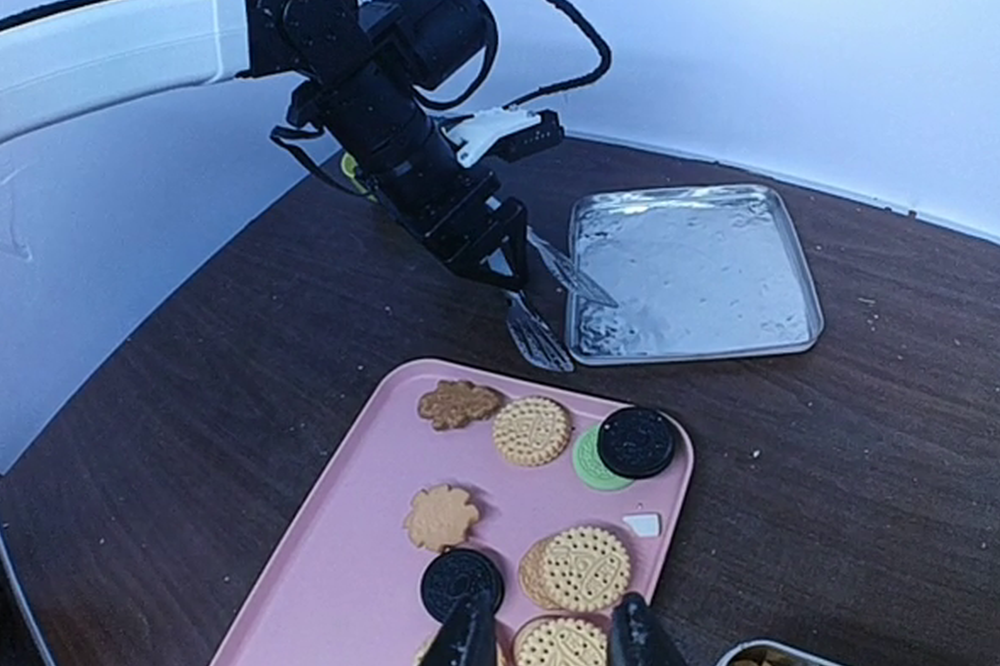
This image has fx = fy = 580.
Should a hand pushing the black round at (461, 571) toward the gripper rest on its right side, camera's view? -> no
Trimming the image from the bottom edge upward, which of the black round or the brown flower cookie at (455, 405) stays visible longer? -> the brown flower cookie
From the wrist camera's view, on which side of the gripper, left or right, could another object sit without sharing the brown flower cookie's side? -> right
If the robot must leave behind whichever item appears nearer the bottom of the photo, which of the brown flower cookie or the black round does it take? -> the brown flower cookie
